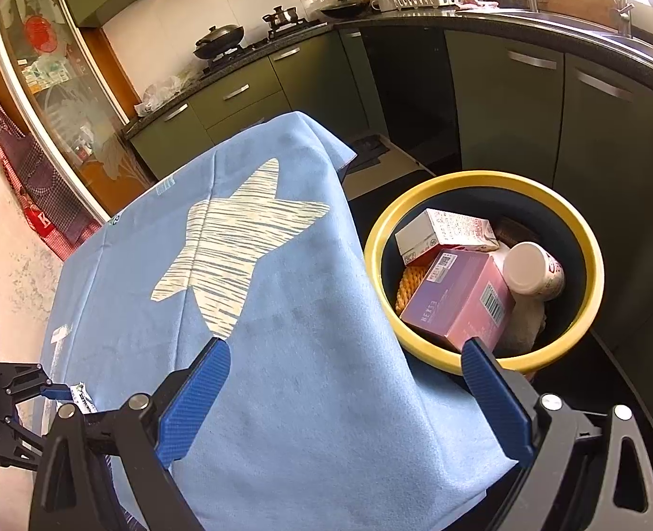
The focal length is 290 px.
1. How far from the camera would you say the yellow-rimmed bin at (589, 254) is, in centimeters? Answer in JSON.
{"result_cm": 18.9}
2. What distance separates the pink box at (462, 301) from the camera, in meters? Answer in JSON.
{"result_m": 0.202}
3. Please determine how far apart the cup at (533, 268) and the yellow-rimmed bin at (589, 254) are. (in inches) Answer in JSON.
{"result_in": 2.6}
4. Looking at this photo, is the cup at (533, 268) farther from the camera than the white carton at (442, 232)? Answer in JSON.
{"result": false}
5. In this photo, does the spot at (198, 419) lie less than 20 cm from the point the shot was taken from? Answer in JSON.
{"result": true}
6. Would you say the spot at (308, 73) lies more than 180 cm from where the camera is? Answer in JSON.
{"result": false}
